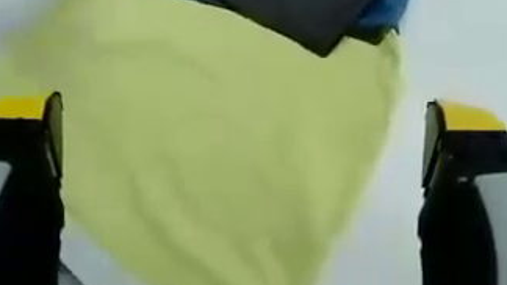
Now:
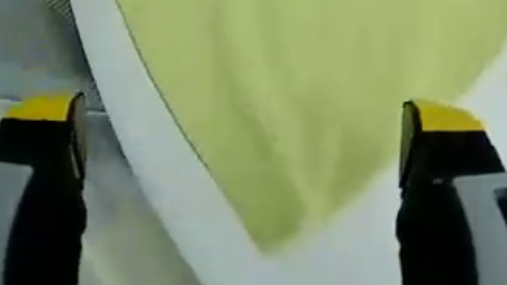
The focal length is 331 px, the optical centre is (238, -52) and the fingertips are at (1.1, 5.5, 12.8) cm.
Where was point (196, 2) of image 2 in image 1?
[116, 190]
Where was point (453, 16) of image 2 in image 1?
[331, 117]
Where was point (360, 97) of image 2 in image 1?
[274, 219]
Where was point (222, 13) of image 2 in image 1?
[139, 193]
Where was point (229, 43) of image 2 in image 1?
[153, 214]
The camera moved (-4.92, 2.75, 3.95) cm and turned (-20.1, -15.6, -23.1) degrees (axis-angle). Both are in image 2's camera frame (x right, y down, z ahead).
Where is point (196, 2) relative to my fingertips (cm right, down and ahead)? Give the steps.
Match in image 1: (116, 190)
Lens distortion: too large to triangulate
Estimated depth: about 19.5 cm
Right of the camera = (x - centre x) * depth / focal length = (196 - 238) * 19.5 / 331 = -2.5 cm
Down from the camera = (y - centre y) * depth / focal length = (2 - (-52)) * 19.5 / 331 = 3.2 cm
From the fingertips = (right, down, depth) - fingertips = (-2.5, 3.2, 19.5) - (1.1, 5.5, 12.8) = (-3.6, -2.3, 6.7) cm
If I closed now, would that point be between the fingertips? no
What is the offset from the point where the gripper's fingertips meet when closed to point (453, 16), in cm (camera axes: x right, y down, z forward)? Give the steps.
Match in image 1: (331, 117)
Lens distortion: too large to triangulate
Estimated depth: about 16.7 cm
Right of the camera: about 13.0 cm
Down from the camera: about 4.1 cm
From the fingertips = (right, down, depth) - fingertips = (13.0, 4.1, 16.7) - (1.1, 5.5, 12.8) = (11.9, -1.4, 3.9) cm
If I closed now, would that point be between the fingertips? no
